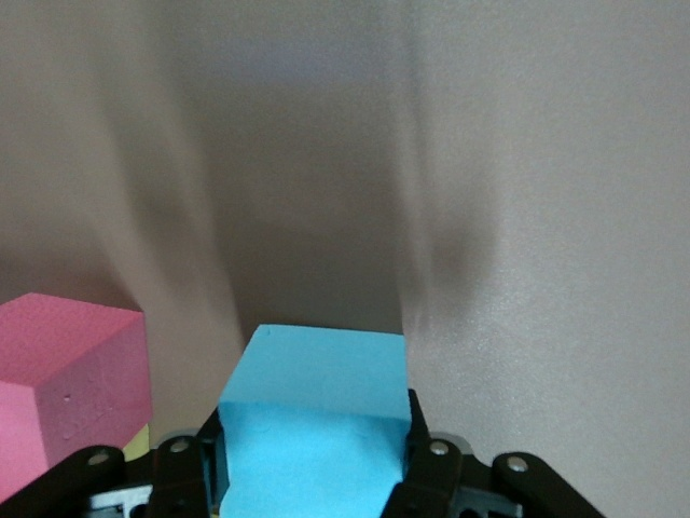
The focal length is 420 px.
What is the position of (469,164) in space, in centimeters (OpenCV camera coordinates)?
(4.3, -3.6, 15.0)

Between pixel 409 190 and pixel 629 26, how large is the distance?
0.278 feet

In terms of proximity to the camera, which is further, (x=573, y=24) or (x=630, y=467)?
(x=630, y=467)

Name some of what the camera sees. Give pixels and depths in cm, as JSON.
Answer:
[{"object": "red block", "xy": [65, 389], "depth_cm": 15.1}]

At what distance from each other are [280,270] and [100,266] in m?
0.085

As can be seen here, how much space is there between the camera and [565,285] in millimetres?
157

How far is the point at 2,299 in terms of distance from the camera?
0.202 m

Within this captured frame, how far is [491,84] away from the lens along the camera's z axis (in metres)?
0.141

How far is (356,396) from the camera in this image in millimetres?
128

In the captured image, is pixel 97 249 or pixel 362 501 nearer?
pixel 362 501

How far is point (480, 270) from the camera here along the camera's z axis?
6.33 inches

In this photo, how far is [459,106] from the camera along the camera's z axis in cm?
14.5

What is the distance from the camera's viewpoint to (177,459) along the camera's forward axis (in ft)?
0.353

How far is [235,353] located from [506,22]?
6.57 inches

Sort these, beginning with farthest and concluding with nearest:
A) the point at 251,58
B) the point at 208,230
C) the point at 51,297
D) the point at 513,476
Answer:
the point at 51,297, the point at 208,230, the point at 251,58, the point at 513,476

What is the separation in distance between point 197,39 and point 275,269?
0.091 m

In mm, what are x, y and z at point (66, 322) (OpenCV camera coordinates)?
(-120, 25, 177)

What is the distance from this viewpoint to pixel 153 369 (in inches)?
7.89
